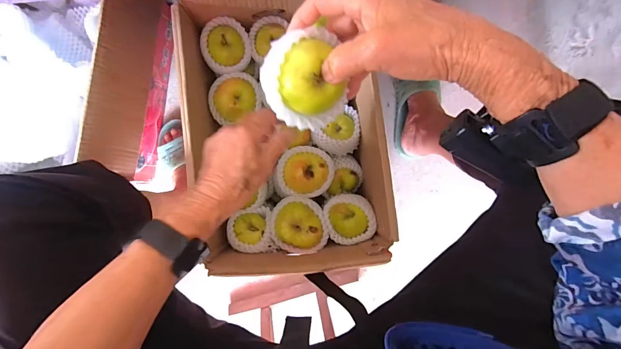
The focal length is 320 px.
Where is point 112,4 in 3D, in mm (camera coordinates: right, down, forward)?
(-302, -259, 459)

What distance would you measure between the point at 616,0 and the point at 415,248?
1.693ft

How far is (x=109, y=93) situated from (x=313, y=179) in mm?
356

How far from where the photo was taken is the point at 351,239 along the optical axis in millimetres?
517

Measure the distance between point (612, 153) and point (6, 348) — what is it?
17.53 inches

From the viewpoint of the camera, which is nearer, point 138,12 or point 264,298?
point 138,12

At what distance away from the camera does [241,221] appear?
1.709ft

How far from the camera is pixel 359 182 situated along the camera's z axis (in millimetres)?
600

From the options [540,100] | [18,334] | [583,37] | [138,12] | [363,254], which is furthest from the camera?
[583,37]

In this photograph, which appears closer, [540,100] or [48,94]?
[540,100]

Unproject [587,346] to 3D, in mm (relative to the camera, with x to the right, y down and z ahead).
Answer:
(194, 121, 252)

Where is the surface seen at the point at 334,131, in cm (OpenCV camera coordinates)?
(3.8, -7.2, 54.1)

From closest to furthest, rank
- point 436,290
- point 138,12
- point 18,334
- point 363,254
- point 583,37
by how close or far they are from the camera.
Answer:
point 18,334
point 436,290
point 363,254
point 138,12
point 583,37

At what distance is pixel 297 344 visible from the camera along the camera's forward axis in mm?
342

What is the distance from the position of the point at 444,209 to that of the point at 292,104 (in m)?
0.546

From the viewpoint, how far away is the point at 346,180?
57.6 cm

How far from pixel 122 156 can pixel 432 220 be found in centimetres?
61.5

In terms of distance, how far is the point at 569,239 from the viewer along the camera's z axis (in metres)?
0.223

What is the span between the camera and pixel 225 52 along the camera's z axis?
0.526 metres

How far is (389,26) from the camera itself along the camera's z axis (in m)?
0.207

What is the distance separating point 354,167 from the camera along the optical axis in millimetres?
581

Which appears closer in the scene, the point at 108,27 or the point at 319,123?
the point at 319,123

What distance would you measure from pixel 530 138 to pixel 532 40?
0.625m
